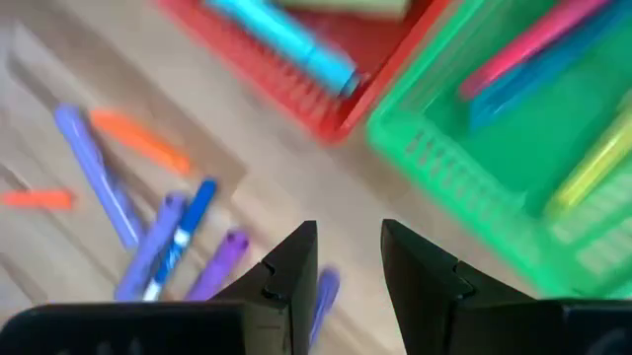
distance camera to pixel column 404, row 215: 19.1 cm
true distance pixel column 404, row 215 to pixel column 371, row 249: 3.1 cm
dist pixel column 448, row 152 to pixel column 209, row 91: 15.7 cm
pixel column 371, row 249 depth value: 20.2 cm
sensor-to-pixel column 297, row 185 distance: 21.0 cm
